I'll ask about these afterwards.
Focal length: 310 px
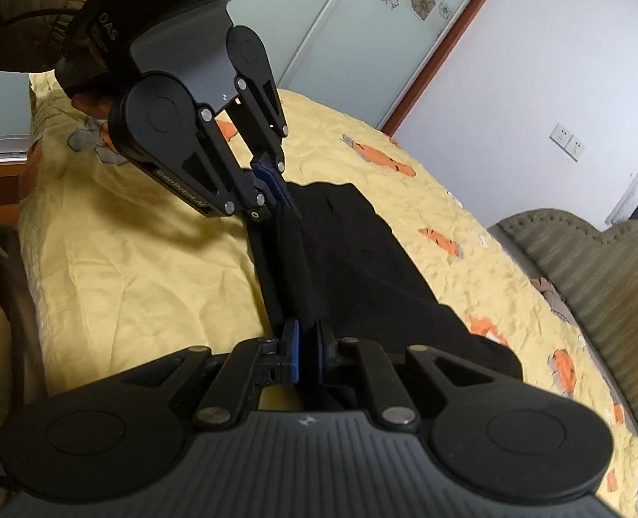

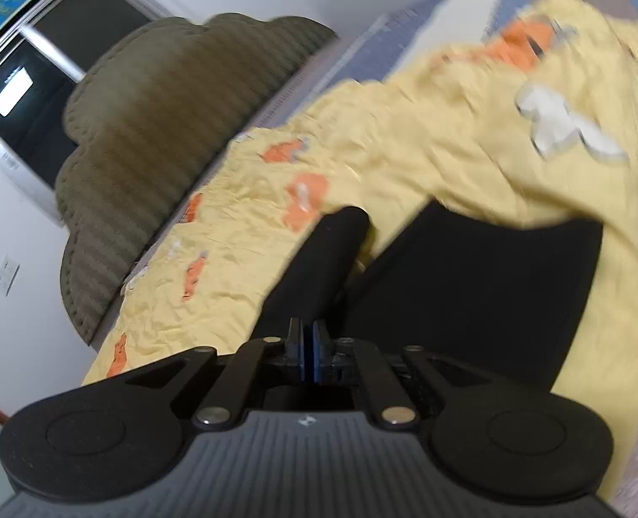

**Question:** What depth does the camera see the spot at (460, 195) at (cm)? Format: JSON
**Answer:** {"estimate_cm": 16.8}

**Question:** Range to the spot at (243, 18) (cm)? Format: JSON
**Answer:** {"estimate_cm": 128.3}

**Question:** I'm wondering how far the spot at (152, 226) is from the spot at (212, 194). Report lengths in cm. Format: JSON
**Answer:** {"estimate_cm": 76.8}

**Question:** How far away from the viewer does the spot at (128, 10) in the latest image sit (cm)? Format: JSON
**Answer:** {"estimate_cm": 101.0}

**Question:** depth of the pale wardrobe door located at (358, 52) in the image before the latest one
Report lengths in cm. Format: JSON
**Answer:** {"estimate_cm": 114.0}

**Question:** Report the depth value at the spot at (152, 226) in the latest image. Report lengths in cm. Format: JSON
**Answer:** {"estimate_cm": 122.9}

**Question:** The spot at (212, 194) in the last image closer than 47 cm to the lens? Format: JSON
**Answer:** {"estimate": false}

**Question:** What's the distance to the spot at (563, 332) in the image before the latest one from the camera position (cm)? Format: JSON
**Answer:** {"estimate_cm": 56.1}

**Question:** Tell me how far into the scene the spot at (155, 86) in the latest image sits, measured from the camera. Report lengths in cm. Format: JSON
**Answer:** {"estimate_cm": 112.7}

